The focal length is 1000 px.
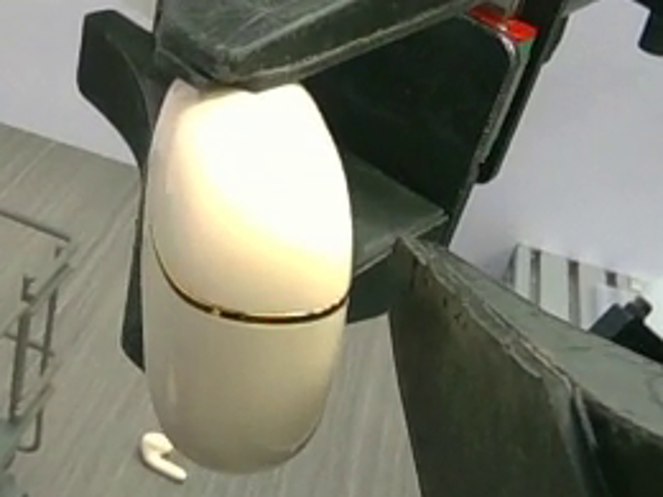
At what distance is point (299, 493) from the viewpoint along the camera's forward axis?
56.3cm

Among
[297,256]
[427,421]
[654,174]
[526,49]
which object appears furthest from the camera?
[654,174]

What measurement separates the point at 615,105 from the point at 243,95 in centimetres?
69.4

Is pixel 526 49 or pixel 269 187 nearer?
pixel 269 187

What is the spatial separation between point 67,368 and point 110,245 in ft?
0.43

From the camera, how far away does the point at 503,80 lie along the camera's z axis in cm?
18.8

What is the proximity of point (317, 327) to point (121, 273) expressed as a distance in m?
0.59

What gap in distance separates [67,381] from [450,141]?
17.12 inches

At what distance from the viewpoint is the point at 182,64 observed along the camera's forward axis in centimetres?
12.1

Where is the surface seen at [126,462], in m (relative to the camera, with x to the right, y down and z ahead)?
(-0.112, 0.115, 0.545)

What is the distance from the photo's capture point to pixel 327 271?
110 mm

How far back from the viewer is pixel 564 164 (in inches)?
31.63

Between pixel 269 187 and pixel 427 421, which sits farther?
pixel 427 421

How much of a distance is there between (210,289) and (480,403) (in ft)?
0.10

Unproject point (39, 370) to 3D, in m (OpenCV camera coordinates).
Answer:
(-0.172, 0.072, 0.584)

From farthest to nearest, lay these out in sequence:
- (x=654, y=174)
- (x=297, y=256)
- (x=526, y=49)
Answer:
(x=654, y=174) > (x=526, y=49) > (x=297, y=256)

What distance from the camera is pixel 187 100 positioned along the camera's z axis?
120 millimetres

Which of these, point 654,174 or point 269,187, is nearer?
point 269,187

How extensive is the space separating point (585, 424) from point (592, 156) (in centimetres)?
73.7

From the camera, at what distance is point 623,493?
7.9 cm

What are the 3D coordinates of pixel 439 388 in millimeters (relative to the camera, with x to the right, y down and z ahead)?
(13, 17, 128)

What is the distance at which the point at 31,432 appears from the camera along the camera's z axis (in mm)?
544

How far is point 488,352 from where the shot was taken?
0.11 metres
